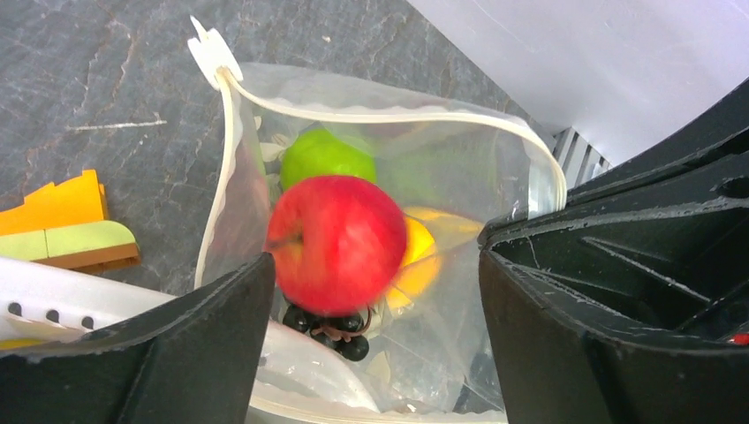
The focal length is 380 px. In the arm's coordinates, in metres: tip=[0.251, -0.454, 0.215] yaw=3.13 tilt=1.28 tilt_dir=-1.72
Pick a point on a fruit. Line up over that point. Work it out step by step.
Fruit: at (318, 155)
Spot straight below the gripper: (278, 314)
Error right in the picture ~ 0.008 m
Error up in the picture ~ 0.114 m
Picture right, in the arm's axes = (cos(yaw), sin(yaw)) = (cos(3.13), sin(3.13)) = (-1.000, 0.012)
Picture up, in the arm's axes = (-sin(yaw), cos(yaw)) = (-0.012, -1.000)
Move = error right * picture right + error up * picture up = 0.008 * (-1.000, 0.012) + 0.114 * (-0.012, -1.000) = (-0.009, -0.114) m
Target = tip + move = (0.251, -0.454) + (-0.009, -0.114) = (0.242, -0.568) m
Length of the move = sqrt((-0.009)**2 + (-0.114)**2) = 0.114 m
Lined up already (within 0.02 m)? 0.114 >= 0.02, so no
